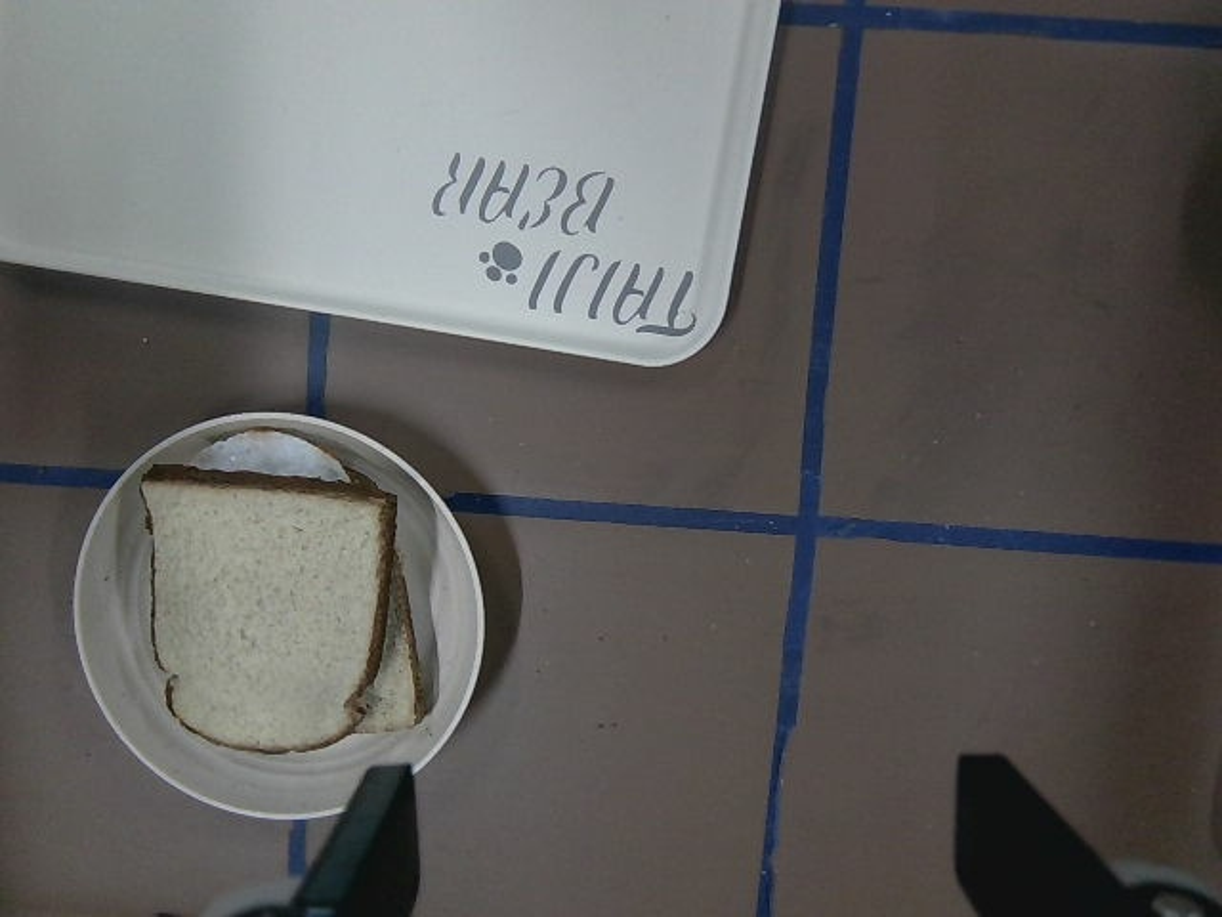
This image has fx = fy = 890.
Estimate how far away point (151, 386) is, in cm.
44.2
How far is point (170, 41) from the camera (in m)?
0.42
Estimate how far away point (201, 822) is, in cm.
46.5
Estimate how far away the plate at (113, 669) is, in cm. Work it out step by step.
Real size: about 19.9 cm
Edges: (100, 708), (453, 516)
Size in the image = sqrt((453 - 100)^2 + (708 - 516)^2) = 402 px
Distance = focal length * real size / size in the image = 890 * 19.9 / 402 = 44.1 cm
